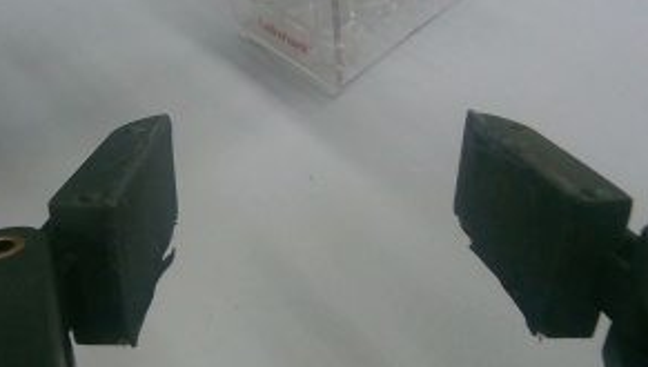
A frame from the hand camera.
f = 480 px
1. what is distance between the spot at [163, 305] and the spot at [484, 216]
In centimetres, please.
approx. 13.0 cm
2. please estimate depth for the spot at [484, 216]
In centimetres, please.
approx. 9.8 cm
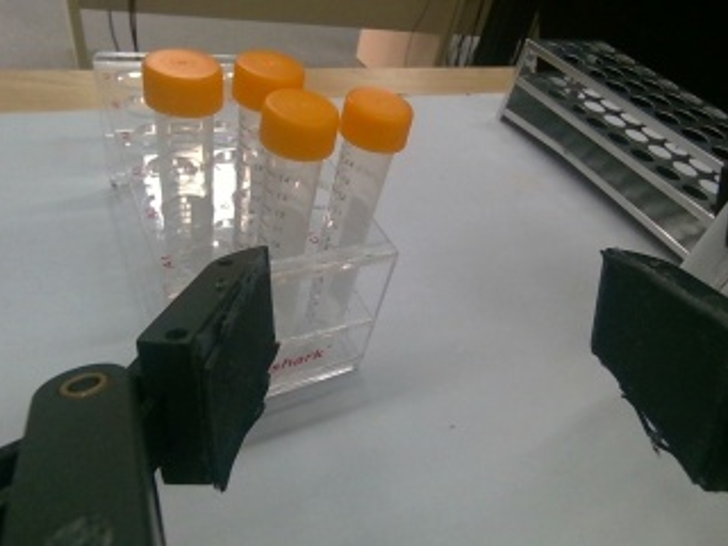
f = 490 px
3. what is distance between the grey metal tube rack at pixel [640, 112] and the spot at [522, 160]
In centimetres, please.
approx. 9.4 cm
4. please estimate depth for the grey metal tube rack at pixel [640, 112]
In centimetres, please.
approx. 33.6 cm
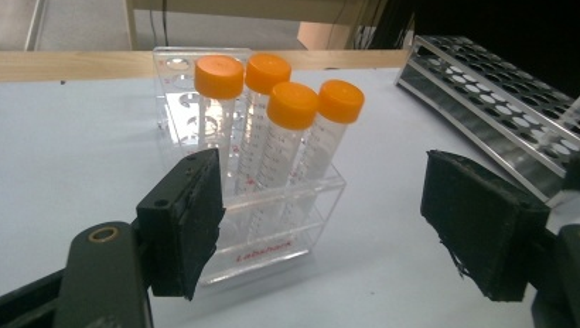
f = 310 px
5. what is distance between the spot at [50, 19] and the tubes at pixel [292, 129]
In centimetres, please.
approx. 227.0 cm
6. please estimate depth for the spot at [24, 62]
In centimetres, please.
approx. 32.7 cm
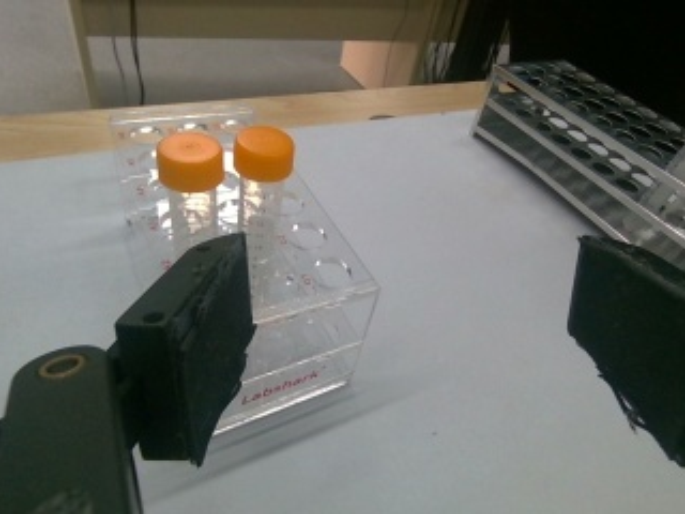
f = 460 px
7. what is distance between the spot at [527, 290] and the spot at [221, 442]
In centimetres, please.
approx. 21.5 cm
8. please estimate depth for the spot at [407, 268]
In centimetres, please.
approx. 30.5 cm
